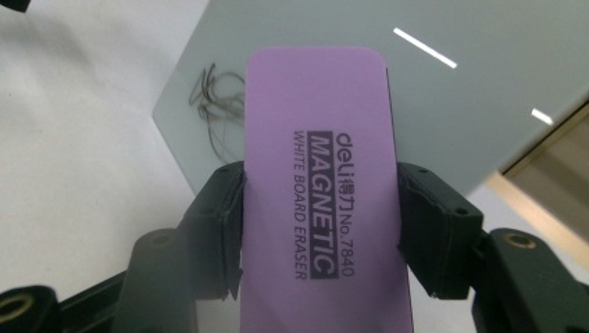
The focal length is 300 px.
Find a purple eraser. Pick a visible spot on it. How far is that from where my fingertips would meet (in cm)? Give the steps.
Where the fingertips would meet: at (317, 183), depth ≈ 11.2 cm
Purple eraser: at (324, 280), depth ≈ 7.6 cm
Ahead = object depth − fingertip depth = 7.6 − 11.2 = -3.6 cm
Right of the fingertips ≈ -0.1 cm
Down from the fingertips ≈ 2.3 cm
Straight-line distance = √(ahead² + right² + down²) = √((-3.6)² + (-0.1)² + 2.3²) = 4.3 cm
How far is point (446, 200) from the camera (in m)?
0.069
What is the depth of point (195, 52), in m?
0.230
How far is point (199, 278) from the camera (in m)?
0.069
